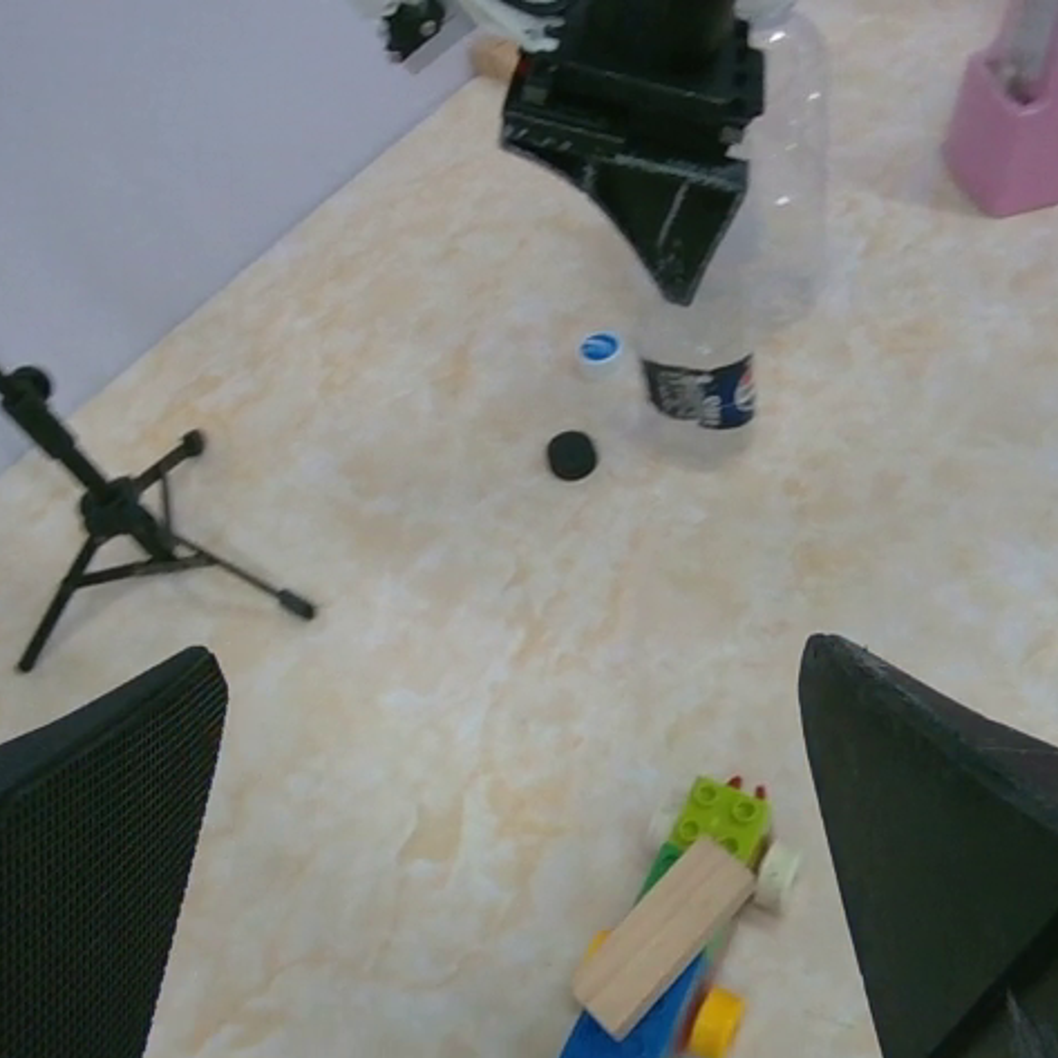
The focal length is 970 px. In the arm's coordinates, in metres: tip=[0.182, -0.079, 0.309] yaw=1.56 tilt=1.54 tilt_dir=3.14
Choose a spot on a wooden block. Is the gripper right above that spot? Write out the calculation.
Wooden block: pixel (681, 929)
Going straight down, the gripper lands at: (716, 1031)
Offset right in the picture ≈ -0.004 m
Offset up in the picture ≈ 0.025 m
Picture right, in the arm's axes = (cos(yaw), sin(yaw)) = (cos(1.56), sin(1.56)) = (0.011, 1.000)
Picture up, in the arm's axes = (-sin(yaw), cos(yaw)) = (-1.000, 0.011)
Move = offset right × picture right + offset up × picture up = -0.004 × (0.011, 1.000) + 0.025 × (-1.000, 0.011) = (-0.025, -0.004) m
Goal = tip + move = (0.182, -0.079) + (-0.025, -0.004) = (0.157, -0.083) m
Length of the move = √((-0.025)² + (-0.004)²) = 0.025 m
Lined up (within 0.02 m)? 0.025 ≥ 0.02, so no
